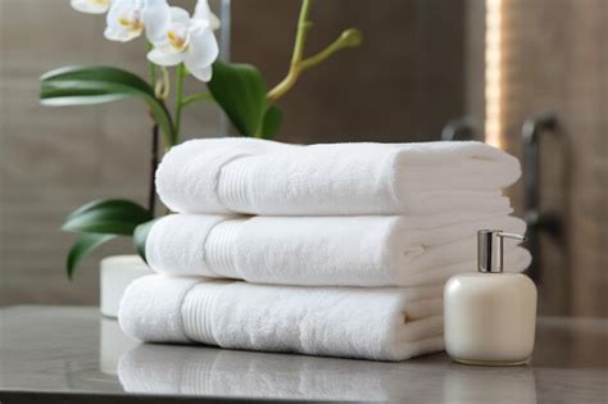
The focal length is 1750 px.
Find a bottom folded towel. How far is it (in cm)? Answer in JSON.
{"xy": [285, 318], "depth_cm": 174.4}
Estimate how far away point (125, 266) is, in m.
2.179
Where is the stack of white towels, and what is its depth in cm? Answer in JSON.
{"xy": [316, 243], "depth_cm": 172.2}
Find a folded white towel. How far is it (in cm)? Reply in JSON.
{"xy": [323, 249], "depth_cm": 171.5}
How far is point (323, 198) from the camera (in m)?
1.729
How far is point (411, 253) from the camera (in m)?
1.715
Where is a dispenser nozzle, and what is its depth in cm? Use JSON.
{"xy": [493, 249], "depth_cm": 171.2}
